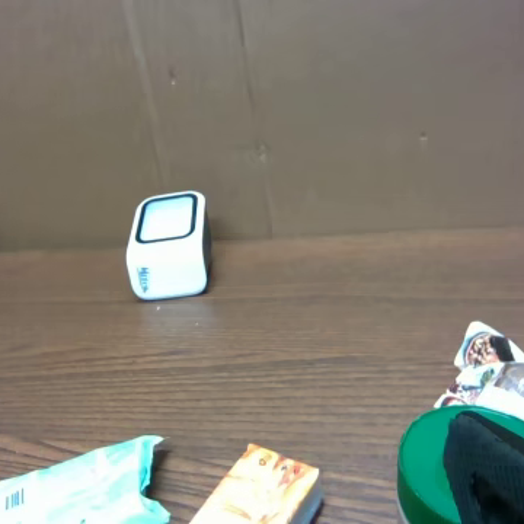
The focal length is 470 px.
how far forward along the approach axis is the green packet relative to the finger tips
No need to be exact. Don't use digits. one hundred thirty-five millimetres
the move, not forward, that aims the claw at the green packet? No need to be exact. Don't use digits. eighty-four millimetres to the left, one hundred eighty-one millimetres down
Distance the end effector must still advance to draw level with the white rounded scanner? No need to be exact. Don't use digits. four hundred eleven millimetres
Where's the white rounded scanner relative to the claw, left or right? left
